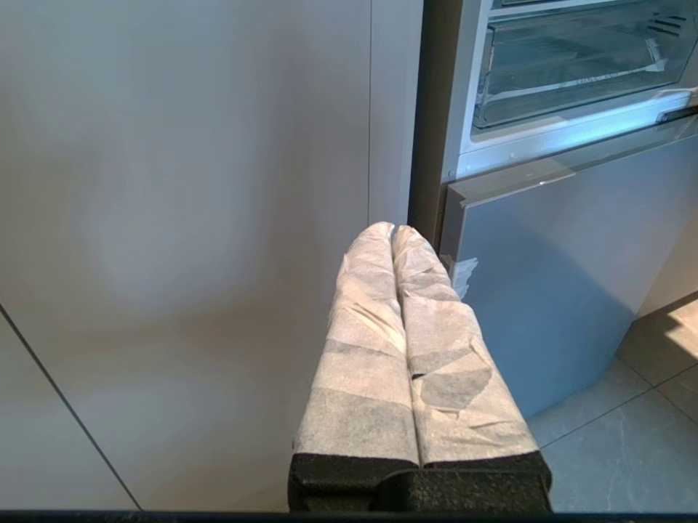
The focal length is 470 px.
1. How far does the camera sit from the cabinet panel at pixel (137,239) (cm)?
55.1
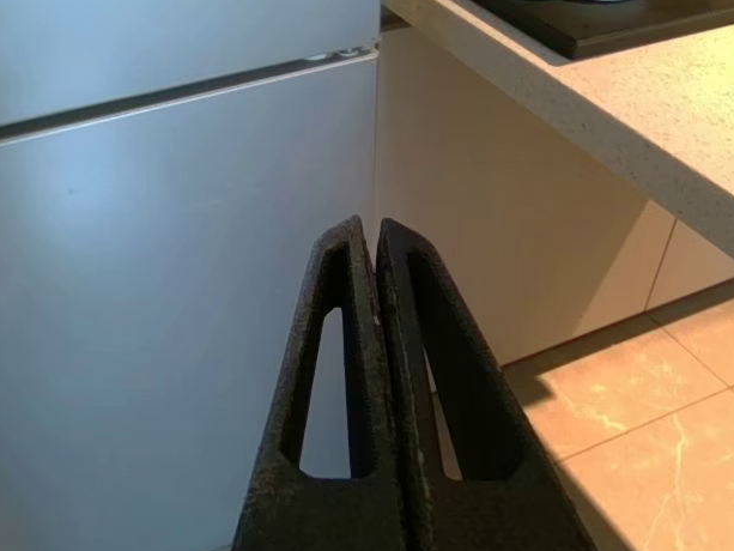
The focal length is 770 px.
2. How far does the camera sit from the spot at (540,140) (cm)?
109.1
